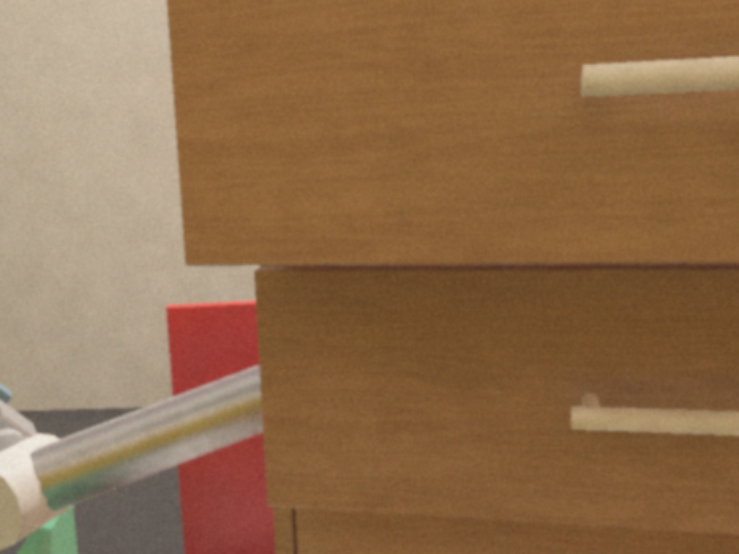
[request] I need to know which of point (412, 70) and point (509, 497) is farther from the camera.
[reply] point (509, 497)
[request] Distance of point (300, 27) from the lens in centimeters? Leave out the unit.
[reply] 35.9
[request] Which of these two is further from the camera: point (368, 270), point (659, 35)?
[reply] point (368, 270)
[request] Would point (435, 340) be farther from the viewpoint than point (559, 205)? (Y/N)
[reply] Y
[request] In three-dimensional space, how far apart are point (300, 27) and point (659, 35) in centimeters? Leave out the unit.
[reply] 13.9
